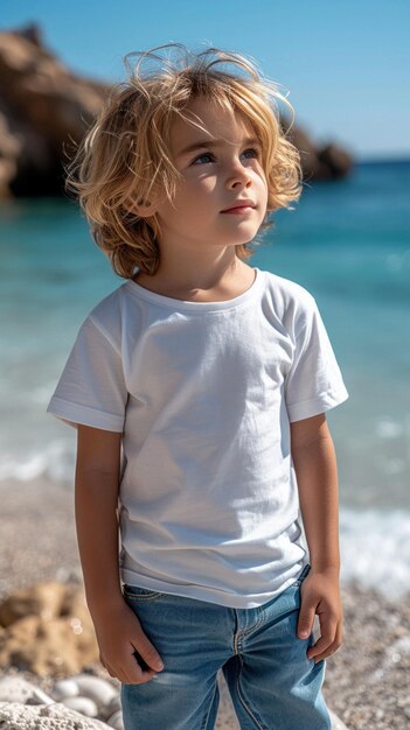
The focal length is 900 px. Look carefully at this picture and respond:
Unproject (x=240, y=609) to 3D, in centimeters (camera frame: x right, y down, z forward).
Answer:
(6, 43, 157)

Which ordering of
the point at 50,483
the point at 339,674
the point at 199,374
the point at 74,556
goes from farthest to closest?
the point at 50,483, the point at 74,556, the point at 339,674, the point at 199,374

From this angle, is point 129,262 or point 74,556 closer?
point 129,262

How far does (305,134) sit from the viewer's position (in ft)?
113

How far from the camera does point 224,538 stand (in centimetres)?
159

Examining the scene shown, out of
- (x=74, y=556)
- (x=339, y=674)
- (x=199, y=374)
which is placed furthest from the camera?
(x=74, y=556)

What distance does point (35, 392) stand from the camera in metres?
6.20

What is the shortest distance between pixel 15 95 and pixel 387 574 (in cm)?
2603

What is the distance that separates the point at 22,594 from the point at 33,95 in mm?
25638

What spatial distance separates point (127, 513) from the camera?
65.0 inches

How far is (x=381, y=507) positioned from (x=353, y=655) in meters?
1.40

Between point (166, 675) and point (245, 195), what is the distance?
2.81 ft

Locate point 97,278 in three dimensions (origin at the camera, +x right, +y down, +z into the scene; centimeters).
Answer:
(-148, -119, 1238)

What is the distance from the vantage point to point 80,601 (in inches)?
121

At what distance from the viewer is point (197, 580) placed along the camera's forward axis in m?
1.56

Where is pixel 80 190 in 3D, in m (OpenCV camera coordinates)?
(-0.25, -0.35, 1.80)

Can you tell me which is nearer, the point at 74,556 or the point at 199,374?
the point at 199,374

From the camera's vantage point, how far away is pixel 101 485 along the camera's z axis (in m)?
1.62

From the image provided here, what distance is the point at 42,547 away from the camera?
3.73 metres

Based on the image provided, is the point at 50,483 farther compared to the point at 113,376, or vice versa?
the point at 50,483

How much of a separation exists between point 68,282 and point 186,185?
10.5 meters

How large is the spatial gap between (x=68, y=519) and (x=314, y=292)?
7386mm

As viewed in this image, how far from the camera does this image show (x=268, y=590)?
1.60 meters
